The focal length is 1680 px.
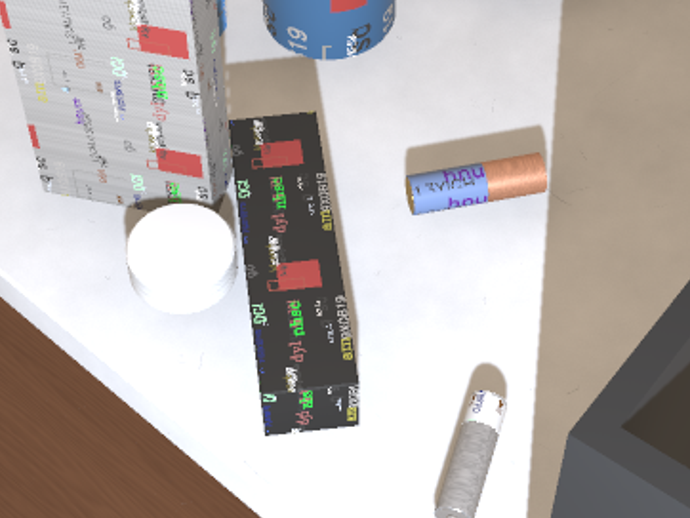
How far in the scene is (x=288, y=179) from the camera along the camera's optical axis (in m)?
0.838

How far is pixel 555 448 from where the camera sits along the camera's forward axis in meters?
0.791

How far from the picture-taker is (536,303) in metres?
0.840

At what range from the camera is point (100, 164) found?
852mm

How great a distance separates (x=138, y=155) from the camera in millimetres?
838

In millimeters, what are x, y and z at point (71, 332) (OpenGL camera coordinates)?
(-136, -36, -833)

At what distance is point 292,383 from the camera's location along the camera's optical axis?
768 mm

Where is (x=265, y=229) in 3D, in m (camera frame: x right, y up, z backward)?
(-0.039, 0.014, -0.820)

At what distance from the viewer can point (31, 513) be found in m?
1.569

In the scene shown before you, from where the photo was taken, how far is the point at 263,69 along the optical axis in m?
0.933
